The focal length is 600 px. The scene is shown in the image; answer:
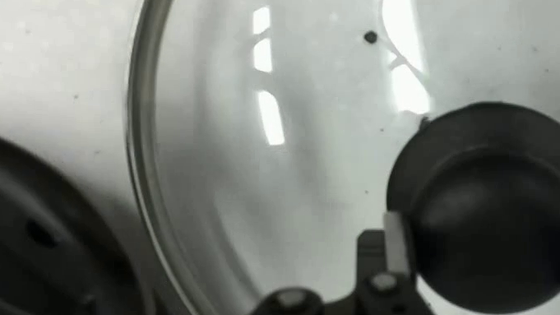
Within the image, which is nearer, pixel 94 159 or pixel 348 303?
pixel 348 303

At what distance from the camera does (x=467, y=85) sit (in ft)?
0.731

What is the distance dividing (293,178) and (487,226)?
0.118m

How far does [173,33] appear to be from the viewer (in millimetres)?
252

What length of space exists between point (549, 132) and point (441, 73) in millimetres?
73

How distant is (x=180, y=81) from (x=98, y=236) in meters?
0.116

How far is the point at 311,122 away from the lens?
0.245 m

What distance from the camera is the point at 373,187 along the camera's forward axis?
0.805ft

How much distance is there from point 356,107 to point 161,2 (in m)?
0.079

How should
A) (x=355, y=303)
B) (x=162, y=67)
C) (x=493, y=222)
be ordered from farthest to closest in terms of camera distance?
1. (x=162, y=67)
2. (x=493, y=222)
3. (x=355, y=303)

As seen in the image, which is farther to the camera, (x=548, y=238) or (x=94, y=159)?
(x=94, y=159)

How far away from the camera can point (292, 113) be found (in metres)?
0.246

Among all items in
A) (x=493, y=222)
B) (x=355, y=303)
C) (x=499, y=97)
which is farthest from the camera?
(x=499, y=97)

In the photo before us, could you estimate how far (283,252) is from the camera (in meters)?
0.266

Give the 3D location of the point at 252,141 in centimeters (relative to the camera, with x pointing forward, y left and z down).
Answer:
(25.5, 1.1, -0.6)

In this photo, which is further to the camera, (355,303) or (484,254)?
(484,254)

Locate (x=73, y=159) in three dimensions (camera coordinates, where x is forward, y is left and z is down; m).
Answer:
(0.284, 0.089, 0.002)

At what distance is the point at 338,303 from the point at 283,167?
0.132 m

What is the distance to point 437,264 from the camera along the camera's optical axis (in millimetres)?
153

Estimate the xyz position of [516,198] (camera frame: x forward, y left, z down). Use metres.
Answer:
(0.144, -0.059, 0.010)

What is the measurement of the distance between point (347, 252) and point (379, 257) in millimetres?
116

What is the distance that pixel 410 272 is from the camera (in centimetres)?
12.9

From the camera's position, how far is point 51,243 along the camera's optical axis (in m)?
0.160
